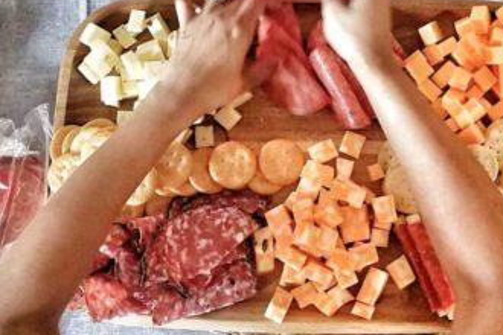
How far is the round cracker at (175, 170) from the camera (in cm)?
108.9
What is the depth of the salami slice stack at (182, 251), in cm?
105.9
